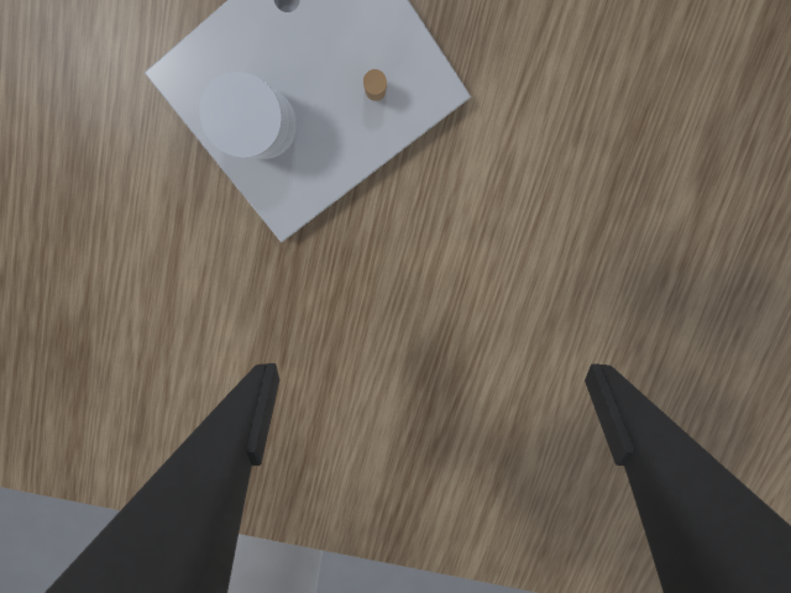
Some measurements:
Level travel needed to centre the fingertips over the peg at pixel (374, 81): 7.3 cm
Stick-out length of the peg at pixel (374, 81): 1.5 cm
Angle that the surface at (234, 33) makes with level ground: 0 deg
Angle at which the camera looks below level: 75 deg
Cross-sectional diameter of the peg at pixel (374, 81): 0.7 cm
